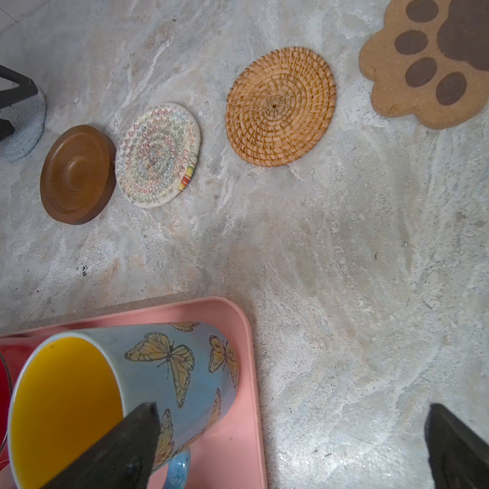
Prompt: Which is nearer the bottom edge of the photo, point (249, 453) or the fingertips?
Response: point (249, 453)

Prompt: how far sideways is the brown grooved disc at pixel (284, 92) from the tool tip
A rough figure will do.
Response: right by 3 mm

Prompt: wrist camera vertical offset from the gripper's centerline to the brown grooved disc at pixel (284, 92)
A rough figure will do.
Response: up by 106 mm

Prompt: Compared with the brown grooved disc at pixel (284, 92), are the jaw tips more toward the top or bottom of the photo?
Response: bottom

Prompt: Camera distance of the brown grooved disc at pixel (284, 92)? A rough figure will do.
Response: 252 mm

